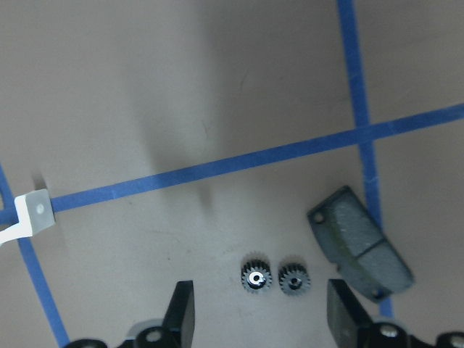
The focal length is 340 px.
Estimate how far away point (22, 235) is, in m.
0.204
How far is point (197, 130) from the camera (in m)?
0.217
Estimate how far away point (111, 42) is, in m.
0.203
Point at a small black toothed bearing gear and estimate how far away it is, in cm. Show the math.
Location: (257, 278)
Opposite edges: (256, 259), (256, 293)
Apparent size = 293 - 259 = 34 px
True size ≈ 2.5 cm
Depth = focal length × true size / apparent size = 340 × 2.5 / 34 = 25.0 cm
